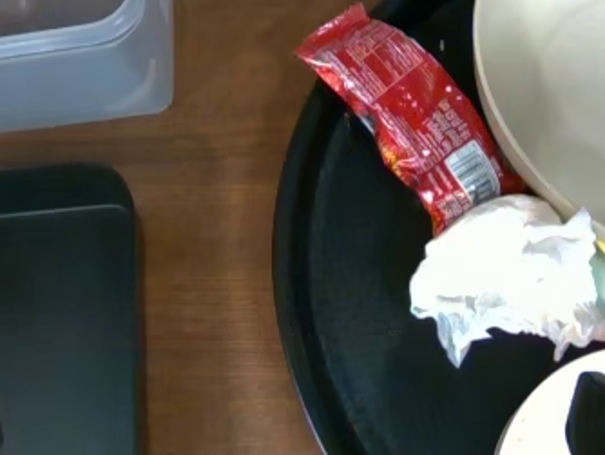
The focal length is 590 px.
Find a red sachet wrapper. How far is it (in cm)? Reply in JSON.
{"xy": [368, 60], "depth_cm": 27.8}
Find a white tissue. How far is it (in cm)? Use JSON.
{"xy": [500, 278], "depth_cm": 24.8}
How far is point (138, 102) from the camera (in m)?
0.297
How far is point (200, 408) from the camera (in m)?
0.270
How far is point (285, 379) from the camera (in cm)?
27.1
